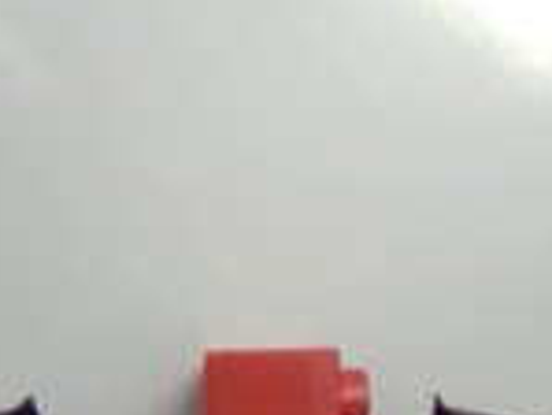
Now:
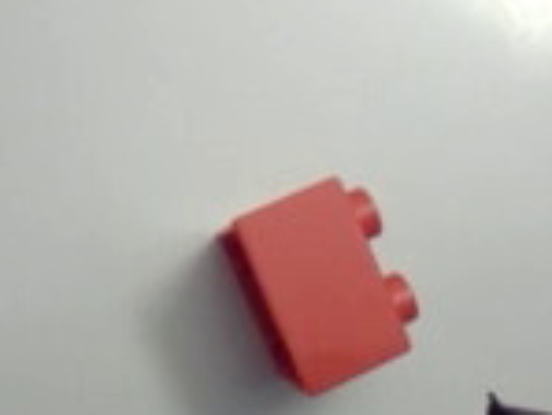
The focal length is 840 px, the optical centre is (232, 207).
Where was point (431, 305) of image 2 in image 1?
out of view
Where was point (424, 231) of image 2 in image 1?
[445, 349]
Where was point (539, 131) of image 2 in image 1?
out of view
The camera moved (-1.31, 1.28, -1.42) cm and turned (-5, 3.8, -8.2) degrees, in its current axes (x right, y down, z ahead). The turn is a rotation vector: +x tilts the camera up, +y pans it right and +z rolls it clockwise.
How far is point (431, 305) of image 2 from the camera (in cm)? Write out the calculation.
Match in image 1: out of view, so can't triangulate
Depth by eye ≈ 16.7 cm
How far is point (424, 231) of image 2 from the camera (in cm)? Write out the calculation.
Match in image 1: (445, 349)
Lens distortion: too large to triangulate
Depth by eye ≈ 16.8 cm
